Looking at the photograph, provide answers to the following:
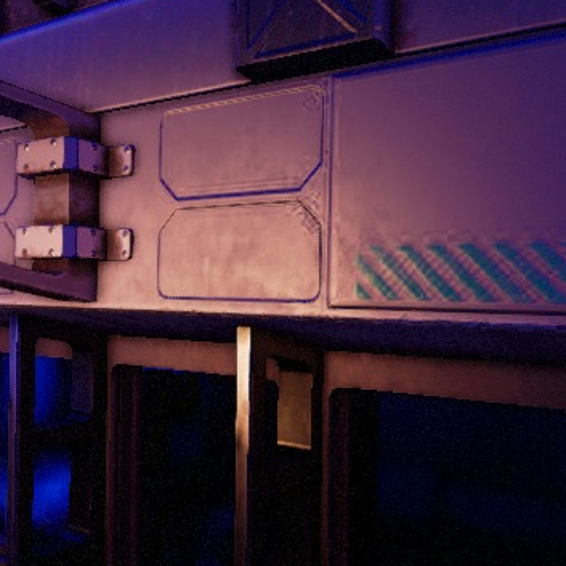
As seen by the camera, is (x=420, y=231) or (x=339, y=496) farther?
(x=339, y=496)

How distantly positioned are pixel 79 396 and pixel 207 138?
1.56m

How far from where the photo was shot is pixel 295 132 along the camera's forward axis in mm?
1412

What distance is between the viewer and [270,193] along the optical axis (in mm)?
1452

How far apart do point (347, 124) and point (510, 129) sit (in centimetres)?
41

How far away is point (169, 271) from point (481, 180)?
0.97m

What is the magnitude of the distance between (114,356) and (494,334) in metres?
1.89

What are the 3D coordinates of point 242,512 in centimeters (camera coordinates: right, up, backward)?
(-12, -73, -165)

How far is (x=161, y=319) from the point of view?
1.80m

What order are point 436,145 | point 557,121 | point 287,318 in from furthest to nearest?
point 287,318, point 436,145, point 557,121

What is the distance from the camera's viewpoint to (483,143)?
1.14m

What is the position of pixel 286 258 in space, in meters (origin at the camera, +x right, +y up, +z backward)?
(0.02, 0.07, -1.42)

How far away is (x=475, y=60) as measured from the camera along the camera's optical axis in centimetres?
115

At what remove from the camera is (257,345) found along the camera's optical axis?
1669mm

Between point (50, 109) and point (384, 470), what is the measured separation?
1.71 meters

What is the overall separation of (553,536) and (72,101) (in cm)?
223

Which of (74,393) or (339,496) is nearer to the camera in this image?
(339,496)

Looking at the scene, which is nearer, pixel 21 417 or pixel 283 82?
pixel 283 82

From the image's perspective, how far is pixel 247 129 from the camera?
150 centimetres

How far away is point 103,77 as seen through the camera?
1796mm

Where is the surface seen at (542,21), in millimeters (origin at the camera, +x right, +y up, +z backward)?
(570, 571, -1064)

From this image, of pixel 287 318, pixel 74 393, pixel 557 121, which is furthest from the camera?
pixel 74 393

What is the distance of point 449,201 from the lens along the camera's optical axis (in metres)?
1.18
